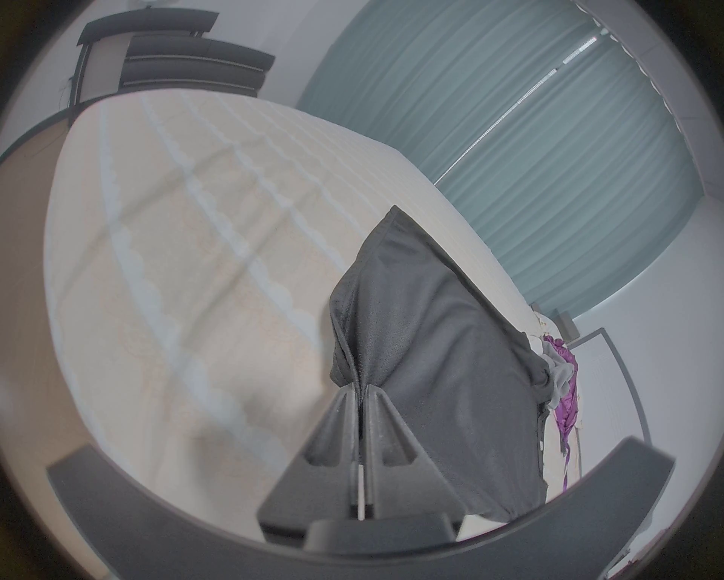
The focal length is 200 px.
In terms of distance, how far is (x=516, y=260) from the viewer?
131.9 centimetres

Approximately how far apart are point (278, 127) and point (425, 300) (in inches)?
16.21

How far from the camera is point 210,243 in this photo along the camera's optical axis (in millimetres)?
122

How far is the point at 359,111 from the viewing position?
4.365 ft

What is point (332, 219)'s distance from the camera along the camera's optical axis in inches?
8.94

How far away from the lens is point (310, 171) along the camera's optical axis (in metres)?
0.260

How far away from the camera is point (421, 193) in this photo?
65.6 cm

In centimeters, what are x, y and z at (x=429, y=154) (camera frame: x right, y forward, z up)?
(52.0, 126.8, 103.9)

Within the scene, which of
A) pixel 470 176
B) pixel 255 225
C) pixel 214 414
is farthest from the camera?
pixel 470 176

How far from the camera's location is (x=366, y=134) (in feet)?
4.624

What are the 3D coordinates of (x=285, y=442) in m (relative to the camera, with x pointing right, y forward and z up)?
(-0.043, 0.089, -0.086)

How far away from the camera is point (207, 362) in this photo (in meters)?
0.088

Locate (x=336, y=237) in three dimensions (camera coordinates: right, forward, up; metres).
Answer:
(-0.027, 0.213, 0.059)

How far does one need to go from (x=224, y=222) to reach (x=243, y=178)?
75 millimetres

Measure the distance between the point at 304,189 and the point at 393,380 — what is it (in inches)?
9.28

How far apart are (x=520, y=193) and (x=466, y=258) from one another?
1.202 m

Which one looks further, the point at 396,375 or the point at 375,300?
the point at 375,300

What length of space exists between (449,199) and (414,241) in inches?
53.58

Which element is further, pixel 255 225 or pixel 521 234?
pixel 521 234

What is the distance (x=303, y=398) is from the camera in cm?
11.0

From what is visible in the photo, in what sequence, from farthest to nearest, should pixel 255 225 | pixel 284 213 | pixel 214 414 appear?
1. pixel 284 213
2. pixel 255 225
3. pixel 214 414

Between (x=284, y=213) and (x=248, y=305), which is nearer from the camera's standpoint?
(x=248, y=305)

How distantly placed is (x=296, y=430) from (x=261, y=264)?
118 millimetres
